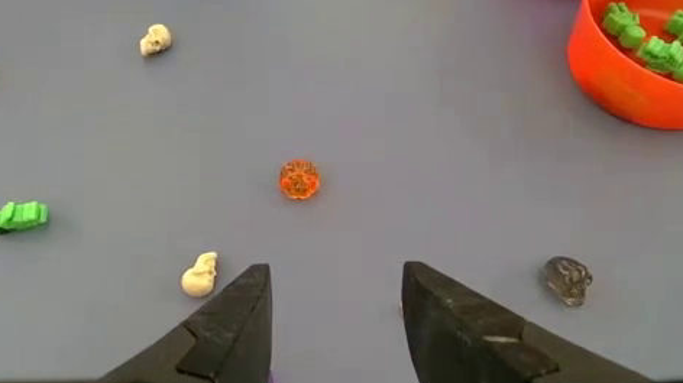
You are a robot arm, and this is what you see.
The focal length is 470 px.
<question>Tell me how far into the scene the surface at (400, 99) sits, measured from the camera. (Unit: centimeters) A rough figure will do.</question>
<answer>30 centimeters</answer>
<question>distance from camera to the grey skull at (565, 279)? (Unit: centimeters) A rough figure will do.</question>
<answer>24 centimeters</answer>
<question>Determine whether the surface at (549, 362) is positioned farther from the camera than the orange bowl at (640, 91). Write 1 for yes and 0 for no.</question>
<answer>0</answer>
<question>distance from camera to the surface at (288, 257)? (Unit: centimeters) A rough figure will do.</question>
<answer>25 centimeters</answer>
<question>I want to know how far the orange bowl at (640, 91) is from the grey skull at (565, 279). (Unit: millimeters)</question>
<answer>113 millimeters</answer>
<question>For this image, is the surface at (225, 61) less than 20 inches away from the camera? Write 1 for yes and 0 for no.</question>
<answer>1</answer>
